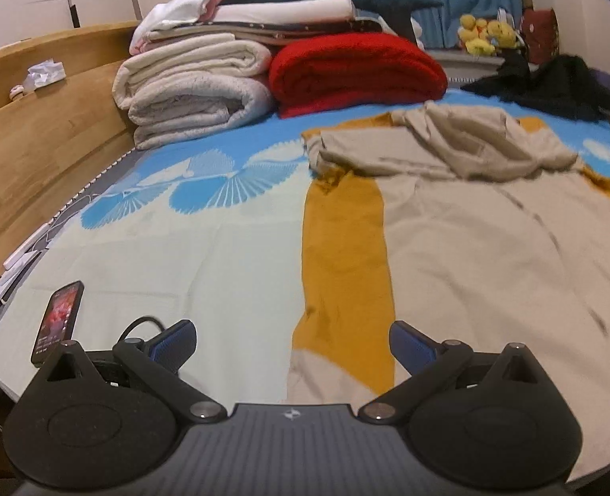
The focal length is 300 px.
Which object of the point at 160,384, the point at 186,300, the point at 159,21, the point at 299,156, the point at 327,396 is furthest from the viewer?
the point at 159,21

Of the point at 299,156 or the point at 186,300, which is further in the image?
the point at 299,156

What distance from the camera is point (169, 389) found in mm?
64

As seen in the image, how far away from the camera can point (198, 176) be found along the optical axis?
0.65 m

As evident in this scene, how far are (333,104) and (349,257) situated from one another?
2.476ft

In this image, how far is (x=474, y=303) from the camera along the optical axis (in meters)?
0.23

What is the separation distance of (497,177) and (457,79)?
1172 millimetres

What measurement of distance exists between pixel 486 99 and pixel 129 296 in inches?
49.87

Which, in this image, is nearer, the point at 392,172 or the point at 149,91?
the point at 392,172

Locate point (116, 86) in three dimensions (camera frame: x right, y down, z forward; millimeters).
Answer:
(-762, -664, 895)

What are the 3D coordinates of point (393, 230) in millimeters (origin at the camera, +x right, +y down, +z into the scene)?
(103, -21, 336)

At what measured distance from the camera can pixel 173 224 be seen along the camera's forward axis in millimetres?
498

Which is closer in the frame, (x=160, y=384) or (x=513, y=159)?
(x=160, y=384)

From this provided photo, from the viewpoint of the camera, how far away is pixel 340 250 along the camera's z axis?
0.34 metres

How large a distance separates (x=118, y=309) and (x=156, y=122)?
0.90 m

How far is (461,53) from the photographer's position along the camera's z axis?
3.759 feet

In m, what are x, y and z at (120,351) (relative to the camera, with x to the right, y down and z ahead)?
(-0.059, 0.034, 0.078)

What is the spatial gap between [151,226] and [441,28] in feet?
7.34

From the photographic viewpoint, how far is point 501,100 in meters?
0.86

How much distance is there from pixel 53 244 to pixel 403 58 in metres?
1.14

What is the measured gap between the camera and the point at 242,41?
82.9cm

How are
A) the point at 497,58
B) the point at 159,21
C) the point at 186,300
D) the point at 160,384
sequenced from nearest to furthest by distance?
the point at 160,384 → the point at 186,300 → the point at 159,21 → the point at 497,58

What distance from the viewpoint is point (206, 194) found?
56.5cm
